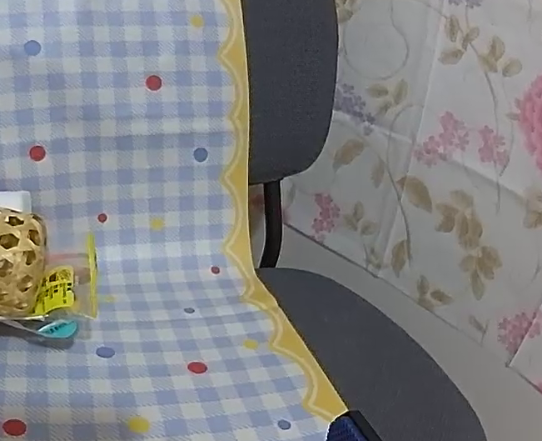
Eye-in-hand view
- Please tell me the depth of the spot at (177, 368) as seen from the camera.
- about 38.0 centimetres
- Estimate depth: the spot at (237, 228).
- about 54.5 centimetres
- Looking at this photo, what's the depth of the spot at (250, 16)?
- about 50.4 centimetres
